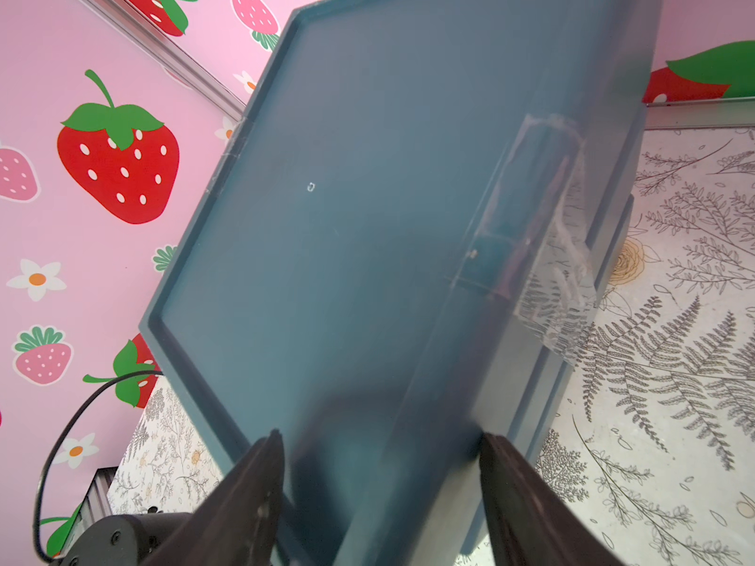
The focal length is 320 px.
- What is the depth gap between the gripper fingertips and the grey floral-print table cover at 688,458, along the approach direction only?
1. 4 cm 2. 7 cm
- 2. 7 cm
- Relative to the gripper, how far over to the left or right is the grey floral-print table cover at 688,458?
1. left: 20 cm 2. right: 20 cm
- 2. right: 20 cm
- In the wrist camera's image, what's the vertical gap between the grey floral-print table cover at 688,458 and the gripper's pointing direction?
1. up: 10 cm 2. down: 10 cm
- 2. down: 10 cm
